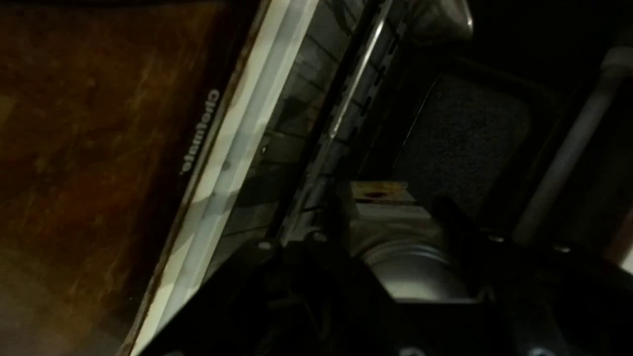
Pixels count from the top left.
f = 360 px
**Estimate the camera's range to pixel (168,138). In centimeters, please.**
18.1 centimeters

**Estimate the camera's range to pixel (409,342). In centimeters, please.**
7.2 centimeters

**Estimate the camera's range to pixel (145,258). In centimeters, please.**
20.8 centimeters

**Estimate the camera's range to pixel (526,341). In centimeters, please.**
7.2 centimeters

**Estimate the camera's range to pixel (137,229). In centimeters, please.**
19.2 centimeters

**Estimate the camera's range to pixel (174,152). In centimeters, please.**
18.9 centimeters

